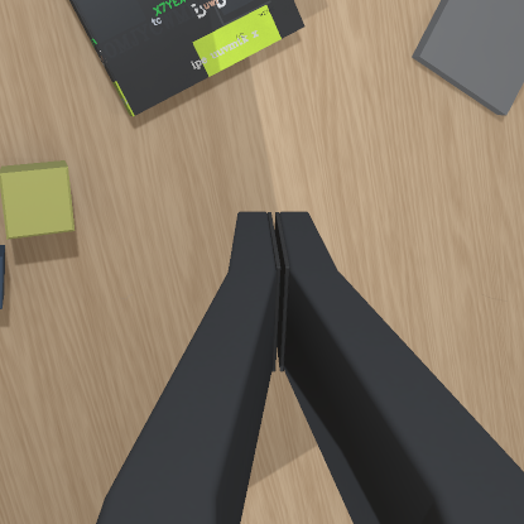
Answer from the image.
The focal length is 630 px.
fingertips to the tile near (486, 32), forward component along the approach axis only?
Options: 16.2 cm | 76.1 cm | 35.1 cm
35.1 cm
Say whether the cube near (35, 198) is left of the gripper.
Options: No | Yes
Yes
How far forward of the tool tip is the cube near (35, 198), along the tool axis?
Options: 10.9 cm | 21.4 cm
21.4 cm
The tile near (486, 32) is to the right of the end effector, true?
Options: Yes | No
Yes
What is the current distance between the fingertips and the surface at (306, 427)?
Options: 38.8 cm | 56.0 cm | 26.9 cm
38.8 cm
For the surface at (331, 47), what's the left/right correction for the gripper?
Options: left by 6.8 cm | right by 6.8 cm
right by 6.8 cm
